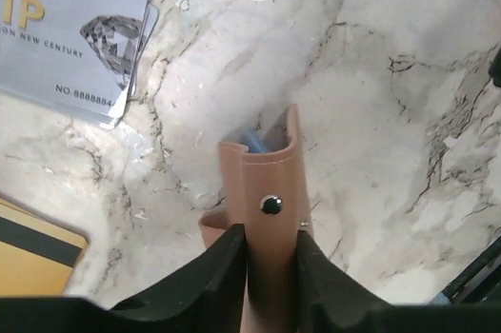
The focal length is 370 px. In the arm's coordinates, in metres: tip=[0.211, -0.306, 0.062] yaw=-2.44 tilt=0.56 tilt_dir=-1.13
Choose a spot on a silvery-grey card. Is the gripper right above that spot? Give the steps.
Silvery-grey card: at (60, 25)
Spot straight below the gripper: (268, 238)
Gap right in the picture ≈ -0.078 m
Gap up in the picture ≈ 0.081 m
Picture right, in the arm's axes = (cos(yaw), sin(yaw)) = (cos(-2.44), sin(-2.44)) = (-0.764, -0.645)
Picture up, in the arm's axes = (-sin(yaw), cos(yaw)) = (0.645, -0.764)
Move = gap right × picture right + gap up × picture up = -0.078 × (-0.764, -0.645) + 0.081 × (0.645, -0.764) = (0.112, -0.012) m
Target = tip + move = (0.211, -0.306) + (0.112, -0.012) = (0.323, -0.318) m
Distance to move = √(0.112² + (-0.012)²) = 0.113 m
Lined up (within 0.02 m)? 0.113 ≥ 0.02, so no
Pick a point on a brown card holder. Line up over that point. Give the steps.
Brown card holder: at (268, 201)
Spot straight below the gripper: (268, 238)
Gap right in the picture ≈ -0.002 m
Gap up in the picture ≈ 0.025 m
Picture right, in the arm's axes = (cos(yaw), sin(yaw)) = (cos(-2.44), sin(-2.44)) = (-0.764, -0.645)
Picture up, in the arm's axes = (-sin(yaw), cos(yaw)) = (0.645, -0.764)
Move = gap right × picture right + gap up × picture up = -0.002 × (-0.764, -0.645) + 0.025 × (0.645, -0.764) = (0.018, -0.018) m
Target = tip + move = (0.211, -0.306) + (0.018, -0.018) = (0.229, -0.324) m
Distance to move = √(0.018² + (-0.018)²) = 0.025 m
Lined up before the move (within 0.02 m)? 0.025 ≥ 0.02, so no
